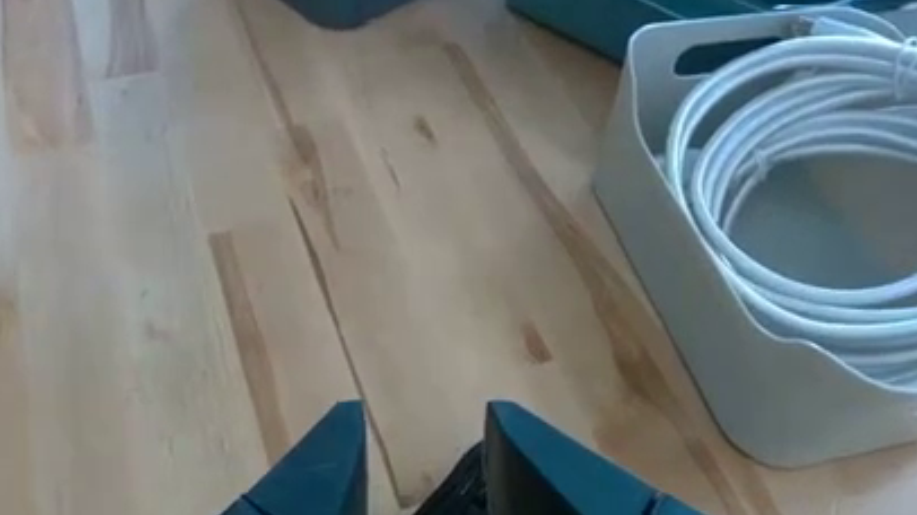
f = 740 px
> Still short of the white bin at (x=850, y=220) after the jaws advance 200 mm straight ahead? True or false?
true
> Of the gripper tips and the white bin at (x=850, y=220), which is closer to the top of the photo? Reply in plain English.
The white bin at (x=850, y=220) is nearer the top of the photo than the gripper tips.
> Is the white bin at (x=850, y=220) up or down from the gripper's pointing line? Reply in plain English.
To aim directly at the white bin at (x=850, y=220), the end effector must shift, in its own frame, down.
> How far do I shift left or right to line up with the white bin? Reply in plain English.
Seen from the wrist camera, the white bin is offset from the fingertips by 231 mm to the right.
